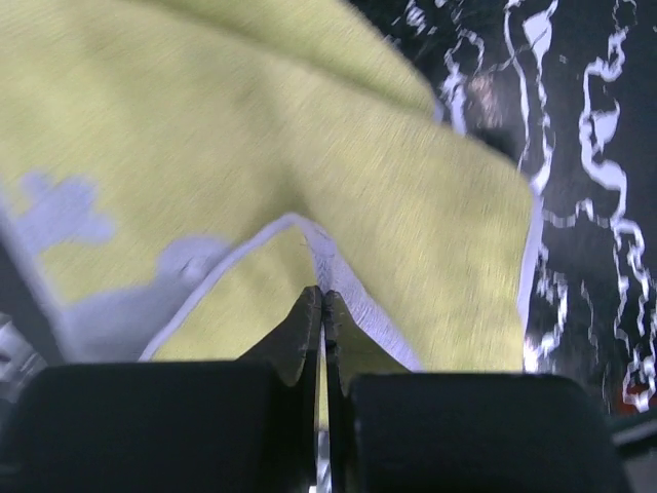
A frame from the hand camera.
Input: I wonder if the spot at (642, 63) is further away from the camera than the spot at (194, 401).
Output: Yes.
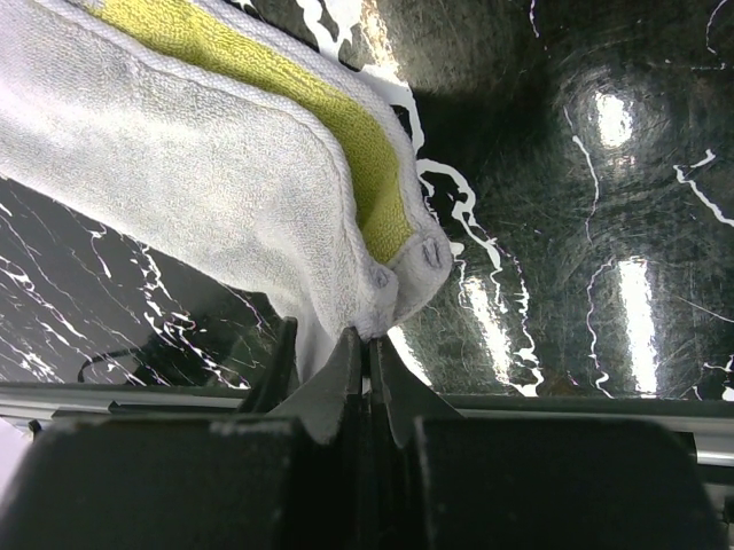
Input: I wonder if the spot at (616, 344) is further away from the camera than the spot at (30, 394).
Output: No.
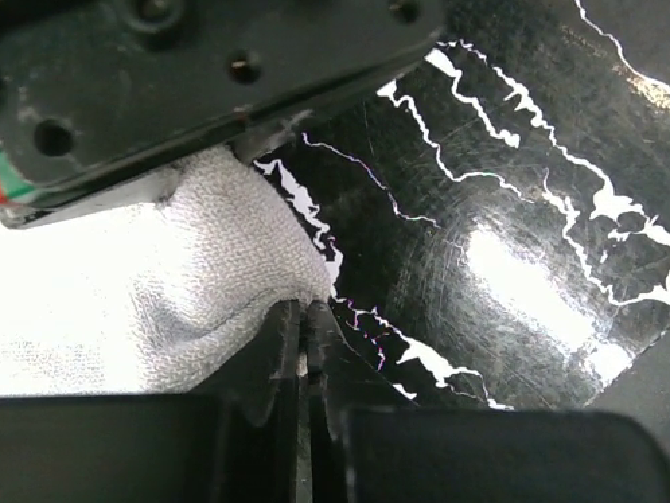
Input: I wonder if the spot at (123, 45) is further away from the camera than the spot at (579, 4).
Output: No.
